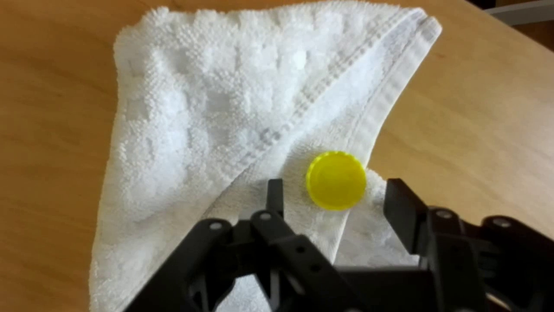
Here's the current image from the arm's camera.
Can you see the yellow cap? Yes or no?
Answer: yes
Point to a white towel, then give the depth in centimeters.
Answer: (173, 142), 13.5 centimetres
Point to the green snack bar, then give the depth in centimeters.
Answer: not in view
